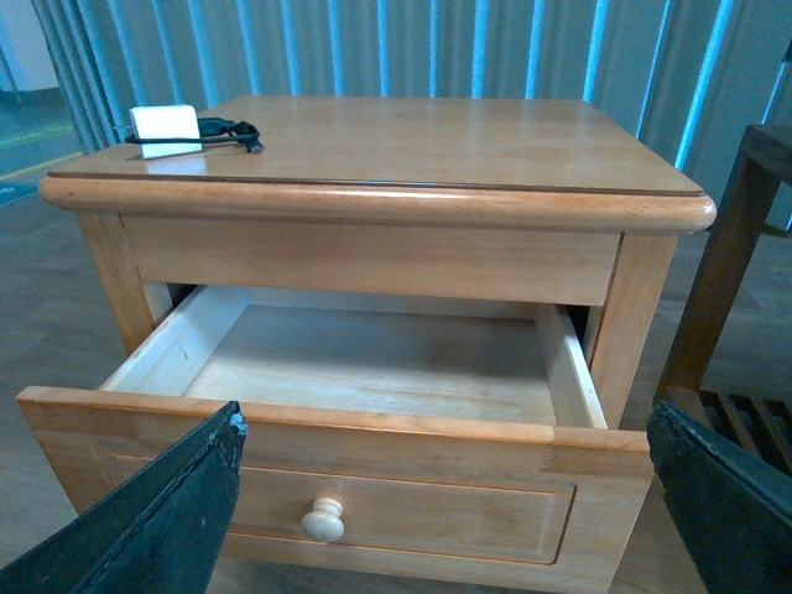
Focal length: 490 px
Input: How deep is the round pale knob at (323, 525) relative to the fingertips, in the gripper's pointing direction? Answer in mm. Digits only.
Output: 107
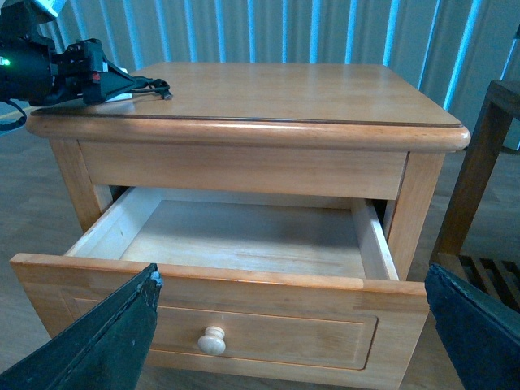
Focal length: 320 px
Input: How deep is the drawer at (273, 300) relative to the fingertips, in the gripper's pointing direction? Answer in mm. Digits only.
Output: 117
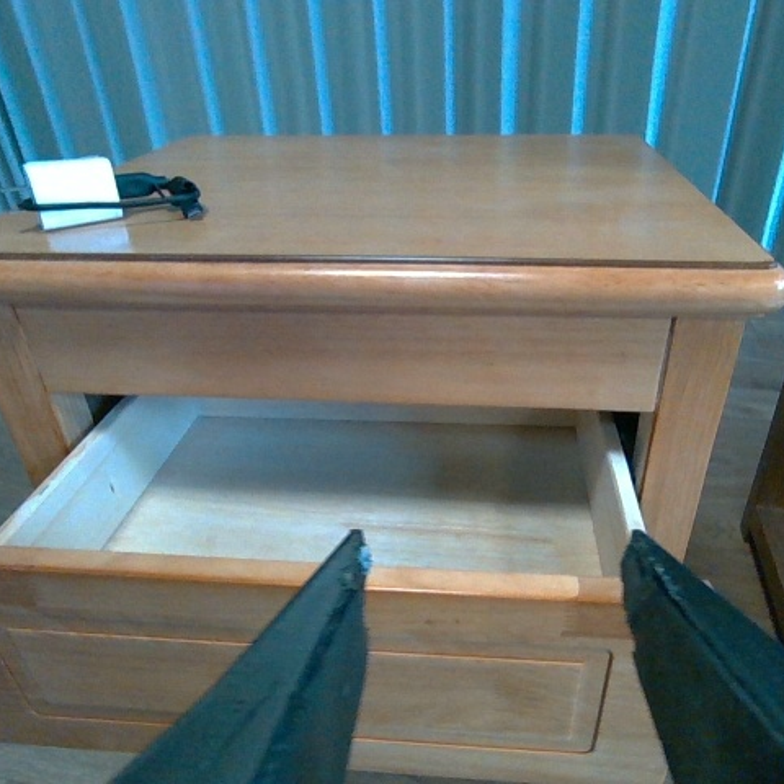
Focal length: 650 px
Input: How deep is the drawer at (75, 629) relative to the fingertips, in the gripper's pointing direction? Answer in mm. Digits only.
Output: 127
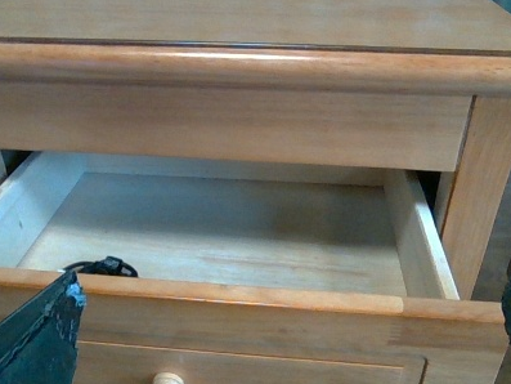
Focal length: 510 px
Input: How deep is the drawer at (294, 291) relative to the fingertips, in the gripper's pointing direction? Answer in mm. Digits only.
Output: 126
